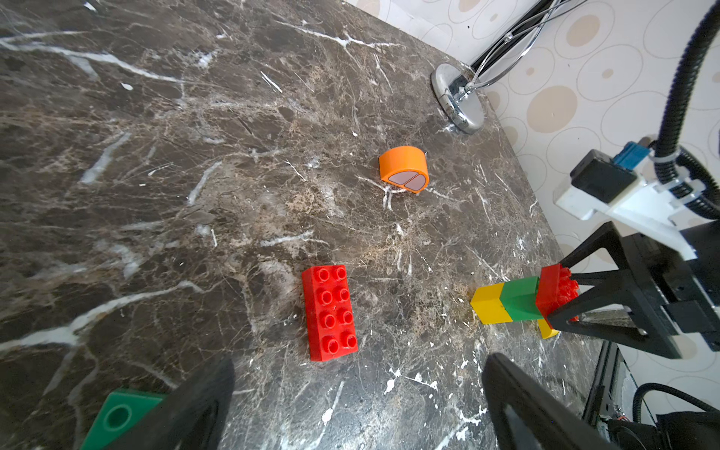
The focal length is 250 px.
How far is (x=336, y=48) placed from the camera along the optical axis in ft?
1.134

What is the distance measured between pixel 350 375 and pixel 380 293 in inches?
2.90

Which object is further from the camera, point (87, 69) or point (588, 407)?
point (588, 407)

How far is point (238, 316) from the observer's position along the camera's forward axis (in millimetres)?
172

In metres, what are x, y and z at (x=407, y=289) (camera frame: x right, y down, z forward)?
(0.055, 0.064, 0.271)

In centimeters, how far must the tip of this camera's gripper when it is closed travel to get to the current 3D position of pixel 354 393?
13.0

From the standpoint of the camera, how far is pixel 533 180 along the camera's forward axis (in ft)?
2.264

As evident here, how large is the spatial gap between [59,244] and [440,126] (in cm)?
47.5

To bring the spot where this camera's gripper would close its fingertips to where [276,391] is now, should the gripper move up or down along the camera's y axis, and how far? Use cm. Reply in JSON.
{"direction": "down", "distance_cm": 5.5}

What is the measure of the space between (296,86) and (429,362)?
0.307 m

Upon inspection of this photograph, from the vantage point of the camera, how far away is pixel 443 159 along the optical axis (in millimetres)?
415

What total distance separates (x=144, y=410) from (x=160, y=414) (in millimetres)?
79

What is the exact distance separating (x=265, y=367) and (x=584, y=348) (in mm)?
618

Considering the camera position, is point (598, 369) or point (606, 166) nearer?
point (606, 166)

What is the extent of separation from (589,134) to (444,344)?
643 mm

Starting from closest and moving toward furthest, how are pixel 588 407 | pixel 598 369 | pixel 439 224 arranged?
1. pixel 439 224
2. pixel 588 407
3. pixel 598 369

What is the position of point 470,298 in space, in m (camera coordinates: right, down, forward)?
(0.150, 0.090, 0.329)

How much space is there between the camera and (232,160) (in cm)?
20.6

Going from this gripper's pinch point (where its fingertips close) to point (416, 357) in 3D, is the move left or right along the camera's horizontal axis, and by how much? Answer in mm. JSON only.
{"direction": "right", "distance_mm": 59}

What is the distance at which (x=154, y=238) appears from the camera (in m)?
0.159

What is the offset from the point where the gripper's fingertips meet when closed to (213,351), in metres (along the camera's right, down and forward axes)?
(-0.090, 0.023, 0.062)

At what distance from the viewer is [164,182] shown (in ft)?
0.567

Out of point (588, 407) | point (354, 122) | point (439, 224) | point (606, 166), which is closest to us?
point (606, 166)

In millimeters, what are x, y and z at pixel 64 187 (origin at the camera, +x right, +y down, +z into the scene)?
(-167, -20, 143)

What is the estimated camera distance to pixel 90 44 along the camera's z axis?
0.175m

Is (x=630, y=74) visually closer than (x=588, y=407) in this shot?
No

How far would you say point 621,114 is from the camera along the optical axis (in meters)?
0.551
